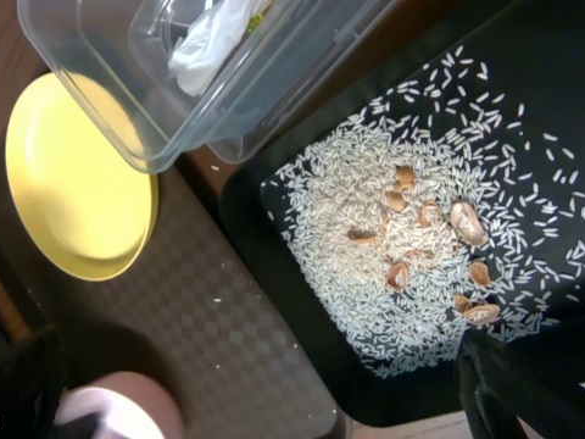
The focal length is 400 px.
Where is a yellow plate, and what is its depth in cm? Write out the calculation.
Pixel: (84, 199)
Edge pixels: (9, 124), (137, 254)
Apparent size = √((137 - 9)² + (254 - 124)²) = 182 px
Actual size ≈ 17.4 cm
Distance = focal length × actual size / apparent size = 400 × 17.4 / 182 = 38.2 cm
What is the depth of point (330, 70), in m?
0.242
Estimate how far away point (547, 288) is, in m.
0.220
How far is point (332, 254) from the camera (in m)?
0.274
